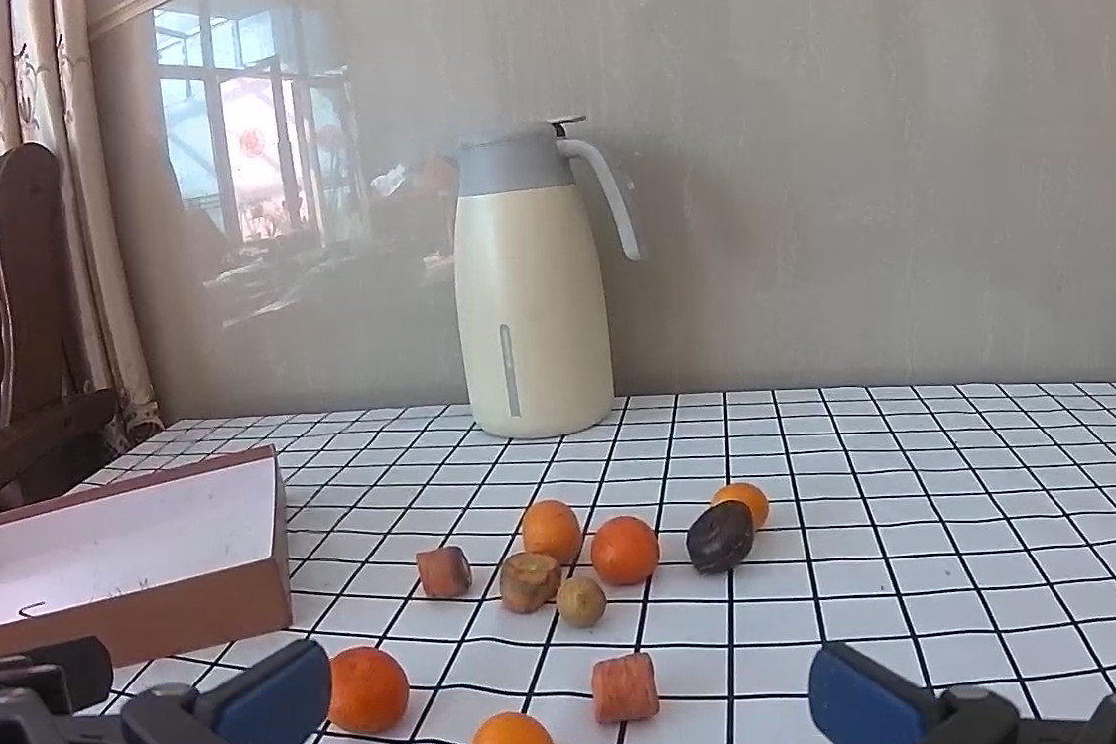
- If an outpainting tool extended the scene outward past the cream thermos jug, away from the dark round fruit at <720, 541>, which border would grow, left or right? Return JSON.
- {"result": "left"}
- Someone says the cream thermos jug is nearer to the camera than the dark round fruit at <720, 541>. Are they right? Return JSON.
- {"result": "no"}
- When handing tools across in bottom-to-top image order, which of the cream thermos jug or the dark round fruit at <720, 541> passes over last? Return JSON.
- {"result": "the cream thermos jug"}
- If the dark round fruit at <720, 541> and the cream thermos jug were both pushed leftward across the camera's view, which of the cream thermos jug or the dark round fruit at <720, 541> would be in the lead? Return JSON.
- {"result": "the cream thermos jug"}
